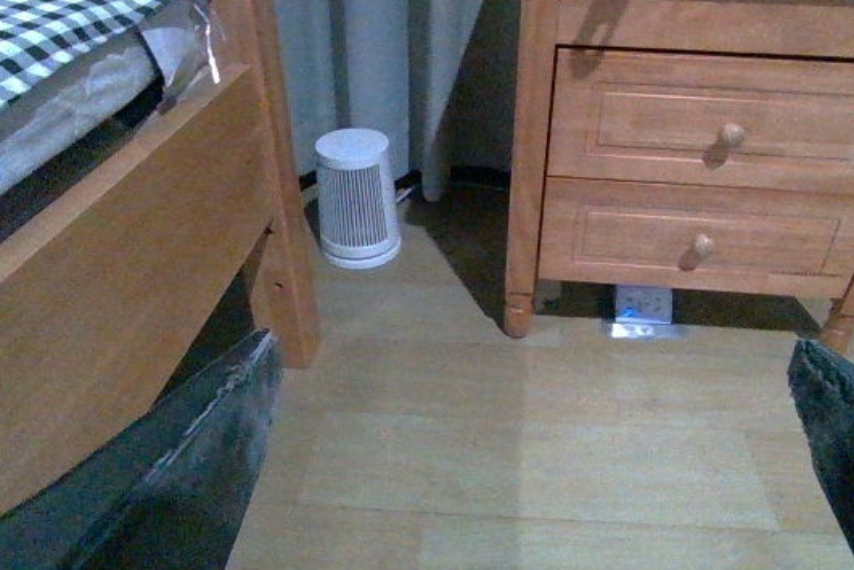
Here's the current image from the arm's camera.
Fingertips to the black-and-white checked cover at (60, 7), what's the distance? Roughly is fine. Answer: The gap is 44 cm.
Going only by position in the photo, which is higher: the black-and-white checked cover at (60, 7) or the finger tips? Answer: The black-and-white checked cover at (60, 7) is higher in the photo.
